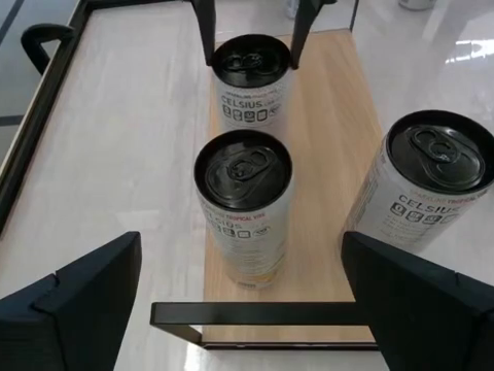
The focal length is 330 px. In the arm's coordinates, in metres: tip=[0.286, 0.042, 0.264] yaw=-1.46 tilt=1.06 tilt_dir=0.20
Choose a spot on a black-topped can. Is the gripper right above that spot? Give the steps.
Black-topped can: pixel (437, 164)
Spot straight below the gripper: (256, 322)
Offset right in the picture ≈ 0.103 m
Offset up in the picture ≈ 0.066 m
Picture right, in the arm's axes = (cos(yaw), sin(yaw)) = (cos(-1.46), sin(-1.46)) = (0.111, -0.994)
Picture up, in the arm's axes = (-sin(yaw), cos(yaw)) = (0.994, 0.111)
Move = offset right * picture right + offset up * picture up = 0.103 * (0.111, -0.994) + 0.066 * (0.994, 0.111) = (0.077, -0.095) m
Goal = tip + move = (0.286, 0.042) + (0.077, -0.095) = (0.363, -0.053) m
Length of the move = sqrt(0.077^2 + (-0.095)^2) = 0.122 m
Lined up (within 0.02 m)? 0.122 >= 0.02, so no
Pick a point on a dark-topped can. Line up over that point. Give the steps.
Dark-topped can: pixel (250, 62)
Spot straight below the gripper: (256, 322)
Offset right in the picture ≈ 0.013 m
Offset up in the picture ≈ 0.153 m
Picture right, in the arm's axes = (cos(yaw), sin(yaw)) = (cos(-1.46), sin(-1.46)) = (0.111, -0.994)
Picture up, in the arm's axes = (-sin(yaw), cos(yaw)) = (0.994, 0.111)
Move = offset right * picture right + offset up * picture up = 0.013 * (0.111, -0.994) + 0.153 * (0.994, 0.111) = (0.154, 0.004) m
Goal = tip + move = (0.286, 0.042) + (0.154, 0.004) = (0.440, 0.046) m
Length of the move = sqrt(0.154^2 + 0.004^2) = 0.154 m
Already lined up (within 0.02 m)? 0.154 >= 0.02, so no
